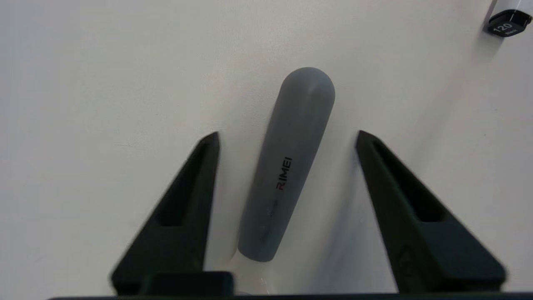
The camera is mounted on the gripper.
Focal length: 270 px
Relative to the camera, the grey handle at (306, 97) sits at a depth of 104mm.
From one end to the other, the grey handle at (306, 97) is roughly 83mm.
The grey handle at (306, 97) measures 21mm across.
